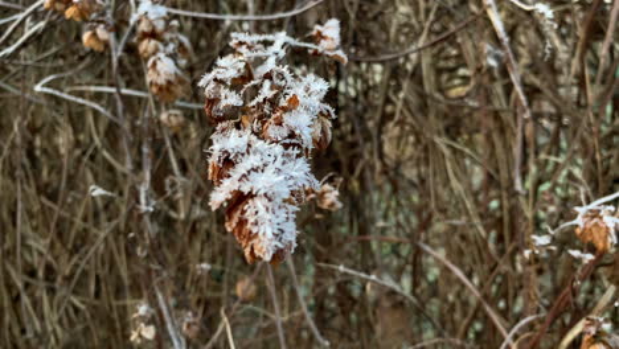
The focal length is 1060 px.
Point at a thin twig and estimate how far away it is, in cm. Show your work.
Position in the image: (128, 93)
Opposite edges: (66, 87), (203, 106)
Apparent size = √((203 - 66)² + (106 - 87)²) = 138 px
True size ≈ 8.0 cm
Distance = focal length · true size / apparent size = 1060 · 8.0 / 138 = 61.4 cm
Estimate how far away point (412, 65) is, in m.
0.707
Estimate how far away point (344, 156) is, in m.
0.713
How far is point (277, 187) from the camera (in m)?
0.370
